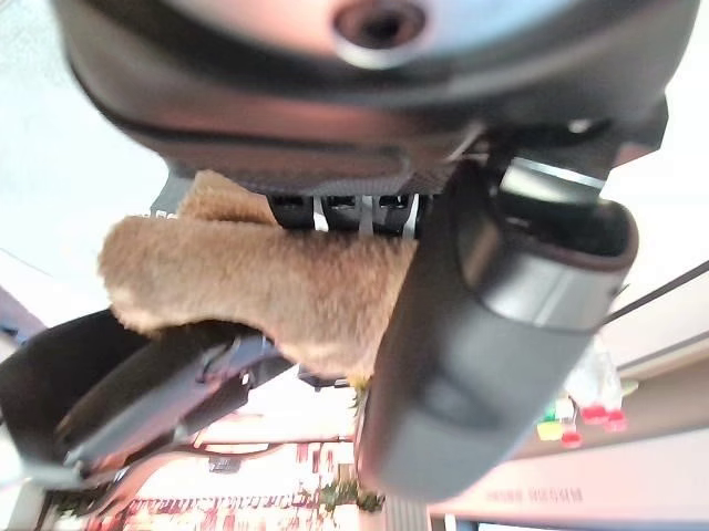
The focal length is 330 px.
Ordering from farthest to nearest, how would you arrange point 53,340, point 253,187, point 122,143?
point 122,143 → point 53,340 → point 253,187

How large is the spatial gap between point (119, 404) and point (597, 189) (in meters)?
0.214

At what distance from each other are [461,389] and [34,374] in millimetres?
227

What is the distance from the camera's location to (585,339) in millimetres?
65

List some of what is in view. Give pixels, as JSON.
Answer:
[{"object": "cloth", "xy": [266, 292]}]

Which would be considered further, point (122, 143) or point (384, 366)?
point (122, 143)

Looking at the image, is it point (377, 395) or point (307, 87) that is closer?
point (307, 87)

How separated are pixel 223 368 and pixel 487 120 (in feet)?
0.602

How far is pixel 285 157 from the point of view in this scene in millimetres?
66

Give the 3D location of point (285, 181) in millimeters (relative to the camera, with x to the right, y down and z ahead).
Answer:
(-20, -24, 81)

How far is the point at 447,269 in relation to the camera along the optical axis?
67mm

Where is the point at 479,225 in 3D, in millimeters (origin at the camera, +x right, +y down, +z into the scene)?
(19, -10, 59)

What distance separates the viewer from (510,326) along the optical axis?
6.1 cm

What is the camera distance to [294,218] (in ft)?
0.407

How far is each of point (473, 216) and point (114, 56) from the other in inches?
2.28

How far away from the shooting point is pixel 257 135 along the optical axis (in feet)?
0.192

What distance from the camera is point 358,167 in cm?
7.0

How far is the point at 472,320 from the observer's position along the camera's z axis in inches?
2.49
